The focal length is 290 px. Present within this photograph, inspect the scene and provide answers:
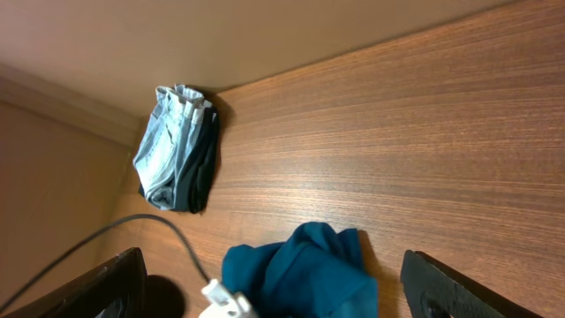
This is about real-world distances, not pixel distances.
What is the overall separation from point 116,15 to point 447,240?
0.583m

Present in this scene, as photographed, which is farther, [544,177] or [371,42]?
[371,42]

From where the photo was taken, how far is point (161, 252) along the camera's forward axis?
665 mm

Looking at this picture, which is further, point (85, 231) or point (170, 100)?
point (85, 231)

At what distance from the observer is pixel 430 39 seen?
0.381 meters

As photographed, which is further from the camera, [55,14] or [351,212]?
[55,14]

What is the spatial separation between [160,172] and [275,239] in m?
0.351

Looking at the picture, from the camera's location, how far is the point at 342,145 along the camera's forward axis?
1.389ft

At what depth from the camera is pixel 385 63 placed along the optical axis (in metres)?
0.417

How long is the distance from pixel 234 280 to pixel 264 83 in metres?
0.382

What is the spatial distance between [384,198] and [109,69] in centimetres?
68.5

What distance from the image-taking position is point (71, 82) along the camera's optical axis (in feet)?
2.652

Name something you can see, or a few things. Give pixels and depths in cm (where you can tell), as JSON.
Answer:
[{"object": "dark cable", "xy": [94, 235]}, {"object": "wall", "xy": [177, 36], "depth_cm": 50.6}]

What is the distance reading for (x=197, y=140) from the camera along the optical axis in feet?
2.030

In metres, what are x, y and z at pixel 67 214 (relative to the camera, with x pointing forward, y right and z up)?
(0.875, -0.654, -0.172)

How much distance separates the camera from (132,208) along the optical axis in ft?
2.758

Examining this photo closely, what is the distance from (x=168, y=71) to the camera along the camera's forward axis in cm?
64.3

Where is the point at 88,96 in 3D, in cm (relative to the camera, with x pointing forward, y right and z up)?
(90.0, -60.5, 19.5)
